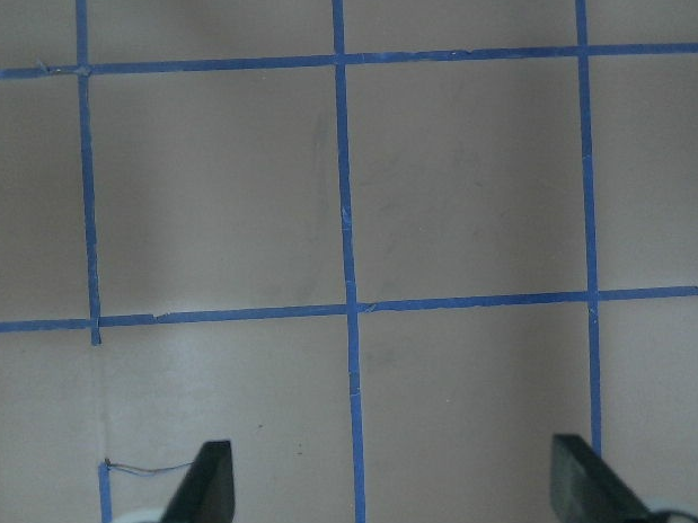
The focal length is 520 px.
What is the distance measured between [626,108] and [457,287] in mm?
244

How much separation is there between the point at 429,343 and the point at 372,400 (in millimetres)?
79

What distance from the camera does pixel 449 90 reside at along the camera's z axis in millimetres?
505

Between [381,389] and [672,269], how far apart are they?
0.314 m

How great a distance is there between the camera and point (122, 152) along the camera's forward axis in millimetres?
499

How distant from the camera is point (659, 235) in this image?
1.690ft

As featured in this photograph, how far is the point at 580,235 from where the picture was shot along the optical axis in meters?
0.513

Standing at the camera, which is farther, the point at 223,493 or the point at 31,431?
the point at 31,431

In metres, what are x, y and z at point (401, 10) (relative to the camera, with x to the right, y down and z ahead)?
(0.051, -0.243, 0.501)

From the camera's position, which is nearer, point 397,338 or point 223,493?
point 223,493

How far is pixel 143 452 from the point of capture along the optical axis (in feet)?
1.675

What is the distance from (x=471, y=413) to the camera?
1.698 feet

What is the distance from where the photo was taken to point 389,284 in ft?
1.675

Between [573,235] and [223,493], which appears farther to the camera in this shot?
[573,235]

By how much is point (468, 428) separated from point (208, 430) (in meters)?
0.256

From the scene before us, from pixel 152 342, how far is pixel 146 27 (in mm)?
301

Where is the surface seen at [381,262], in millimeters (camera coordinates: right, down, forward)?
(32, 1, 509)

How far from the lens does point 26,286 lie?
501 mm

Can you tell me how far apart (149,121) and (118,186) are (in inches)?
2.72

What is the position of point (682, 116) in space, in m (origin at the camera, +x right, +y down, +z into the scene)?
(0.332, -0.144, 0.511)

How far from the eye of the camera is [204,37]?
0.497 m
